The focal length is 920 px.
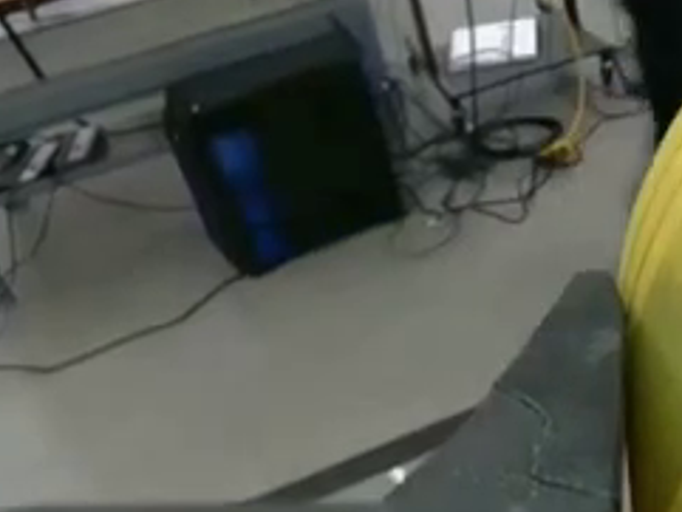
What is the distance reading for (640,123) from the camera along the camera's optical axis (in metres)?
2.544

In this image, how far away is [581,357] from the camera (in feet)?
0.263

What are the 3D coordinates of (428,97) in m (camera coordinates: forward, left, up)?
(2.811, -0.272, 0.486)

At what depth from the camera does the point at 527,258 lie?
2186 mm

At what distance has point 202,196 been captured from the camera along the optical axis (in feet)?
7.744

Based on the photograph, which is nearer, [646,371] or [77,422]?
[646,371]

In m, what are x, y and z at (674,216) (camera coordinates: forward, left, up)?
(0.086, -0.033, 0.004)

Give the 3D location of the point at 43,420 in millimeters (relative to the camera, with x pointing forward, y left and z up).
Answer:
(2218, 620, -348)

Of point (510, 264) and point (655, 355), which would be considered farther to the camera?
point (510, 264)

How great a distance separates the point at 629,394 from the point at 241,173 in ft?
7.334

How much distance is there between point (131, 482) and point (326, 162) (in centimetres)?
84.5

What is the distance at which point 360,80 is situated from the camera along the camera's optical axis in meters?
2.246

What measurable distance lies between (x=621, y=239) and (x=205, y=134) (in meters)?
1.010

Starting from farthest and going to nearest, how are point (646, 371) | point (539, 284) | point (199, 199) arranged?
point (199, 199)
point (539, 284)
point (646, 371)

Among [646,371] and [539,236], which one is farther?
[539,236]

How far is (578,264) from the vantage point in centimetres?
211.0

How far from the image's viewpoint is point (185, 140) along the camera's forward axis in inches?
88.88

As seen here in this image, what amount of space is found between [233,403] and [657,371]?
2039 mm

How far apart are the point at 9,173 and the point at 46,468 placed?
3.178 feet

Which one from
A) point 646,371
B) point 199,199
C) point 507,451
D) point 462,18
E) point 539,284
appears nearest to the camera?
point 507,451

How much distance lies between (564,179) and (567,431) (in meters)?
2.431

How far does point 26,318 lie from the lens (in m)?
2.586

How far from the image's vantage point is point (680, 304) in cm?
8.0
